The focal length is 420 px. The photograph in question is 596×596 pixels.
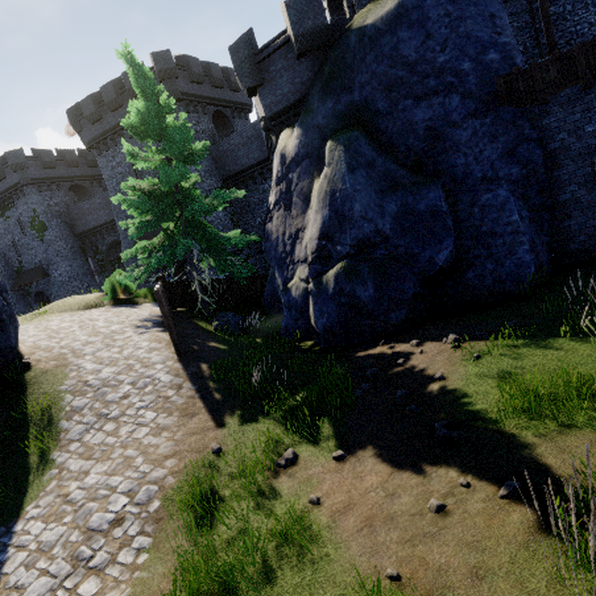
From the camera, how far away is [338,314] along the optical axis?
12.3 meters

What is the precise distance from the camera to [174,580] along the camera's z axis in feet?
16.7

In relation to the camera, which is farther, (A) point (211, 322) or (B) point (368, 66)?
(A) point (211, 322)

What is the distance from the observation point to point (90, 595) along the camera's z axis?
18.2 feet

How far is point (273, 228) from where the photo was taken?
16100mm

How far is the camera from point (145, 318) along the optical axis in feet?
52.2

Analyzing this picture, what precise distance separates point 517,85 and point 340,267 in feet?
23.7

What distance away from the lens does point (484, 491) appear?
5.26 m

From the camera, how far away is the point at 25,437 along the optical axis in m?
9.77

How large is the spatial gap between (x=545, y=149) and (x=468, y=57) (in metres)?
3.58

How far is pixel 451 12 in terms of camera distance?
12.8m

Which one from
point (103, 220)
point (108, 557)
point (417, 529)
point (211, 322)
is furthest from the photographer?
point (103, 220)

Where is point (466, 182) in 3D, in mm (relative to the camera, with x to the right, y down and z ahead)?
(4807, -3323, 12026)

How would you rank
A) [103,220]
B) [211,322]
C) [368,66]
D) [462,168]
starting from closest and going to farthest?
[462,168] → [368,66] → [211,322] → [103,220]

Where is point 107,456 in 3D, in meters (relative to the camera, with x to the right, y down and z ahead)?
(-3.73, 3.09, 8.30)

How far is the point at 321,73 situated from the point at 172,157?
648cm

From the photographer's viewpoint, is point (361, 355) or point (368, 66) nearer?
point (361, 355)

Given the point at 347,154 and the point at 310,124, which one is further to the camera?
the point at 310,124

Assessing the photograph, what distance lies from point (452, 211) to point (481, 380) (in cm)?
615

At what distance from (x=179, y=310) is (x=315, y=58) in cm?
1123

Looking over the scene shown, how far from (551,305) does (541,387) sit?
4.40 meters

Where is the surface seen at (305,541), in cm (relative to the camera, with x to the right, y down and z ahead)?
(9, 303, 536)

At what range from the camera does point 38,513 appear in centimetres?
746
